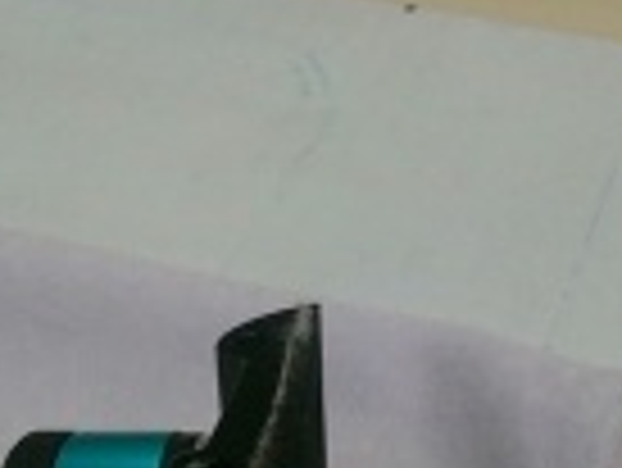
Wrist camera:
Depth reading at pixel [474, 402] (centimeters)? Leave out the unit.
18.2
What's the depth of pixel [192, 143] in this frame (centimeters)? Leave out the unit.
25.2
Is the gap between the camera and pixel [542, 134] smaller than 40 centimeters?
Yes.
Looking at this photo, would you say pixel [211, 311] is nearer to the camera than pixel [469, 52]?
Yes.
